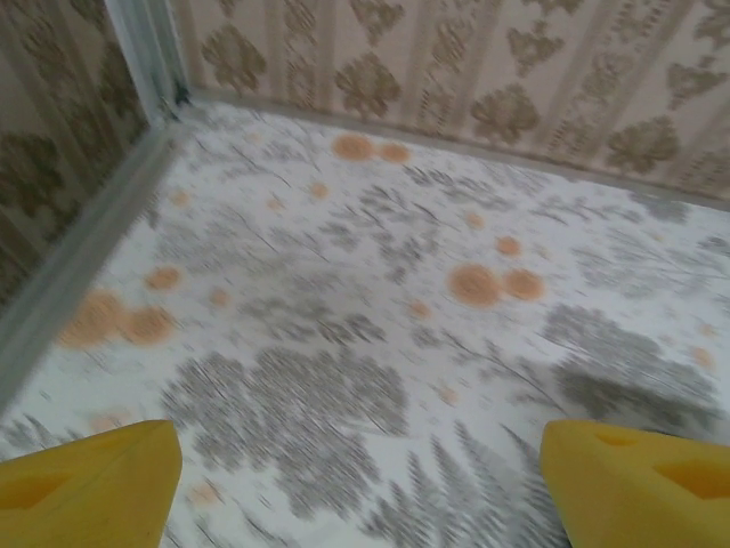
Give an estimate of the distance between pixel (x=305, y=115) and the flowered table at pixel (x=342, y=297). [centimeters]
Around 23.0cm.
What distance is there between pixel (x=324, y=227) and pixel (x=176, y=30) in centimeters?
Around 26.8cm.
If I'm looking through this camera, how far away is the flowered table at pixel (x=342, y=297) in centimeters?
Around 33.5cm.
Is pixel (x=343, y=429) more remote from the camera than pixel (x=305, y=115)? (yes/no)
No.
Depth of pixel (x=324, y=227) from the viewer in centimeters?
Around 37.2cm.
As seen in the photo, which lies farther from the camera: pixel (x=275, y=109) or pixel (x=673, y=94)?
Pixel (x=275, y=109).
